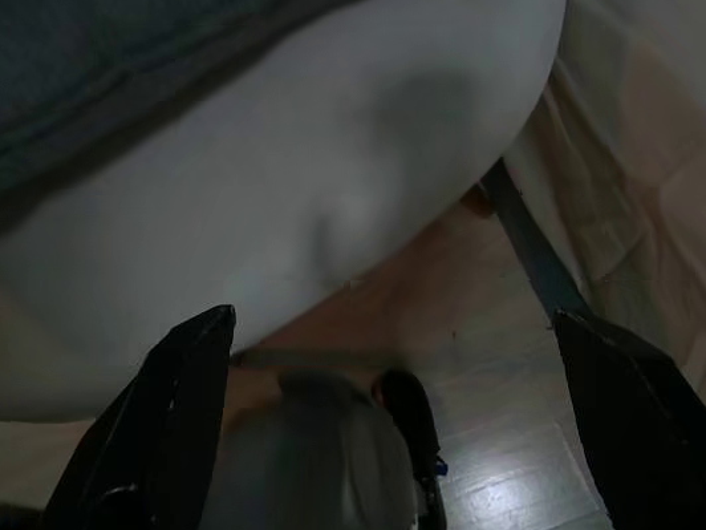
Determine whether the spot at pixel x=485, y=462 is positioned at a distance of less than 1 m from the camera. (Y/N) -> Y
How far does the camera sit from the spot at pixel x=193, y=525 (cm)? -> Close to 8 cm.
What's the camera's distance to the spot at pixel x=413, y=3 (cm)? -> The depth is 22 cm.
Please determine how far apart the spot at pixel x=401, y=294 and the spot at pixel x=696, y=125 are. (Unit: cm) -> Looks like 48 cm.
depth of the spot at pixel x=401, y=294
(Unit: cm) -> 65 cm or so.
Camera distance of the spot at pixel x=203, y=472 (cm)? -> Approximately 9 cm.
